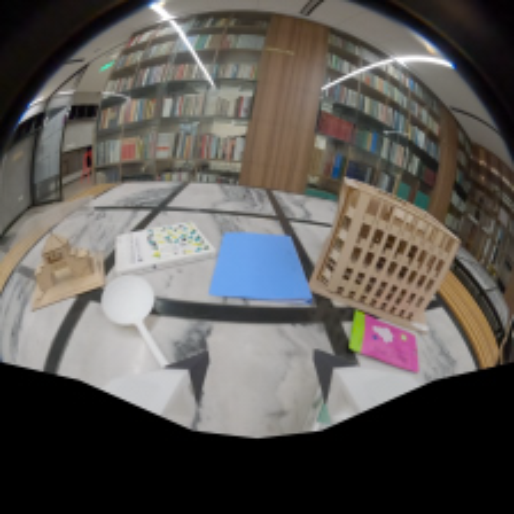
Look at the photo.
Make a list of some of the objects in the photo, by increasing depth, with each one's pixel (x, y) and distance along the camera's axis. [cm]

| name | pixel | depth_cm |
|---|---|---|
| white spoon | [127, 301] | 34.1 |
| pink packet | [372, 338] | 36.0 |
| wooden building model | [384, 255] | 38.7 |
| white book | [152, 248] | 51.5 |
| blue folder | [265, 267] | 54.7 |
| white book | [164, 138] | 170.4 |
| blue folder | [336, 170] | 208.2 |

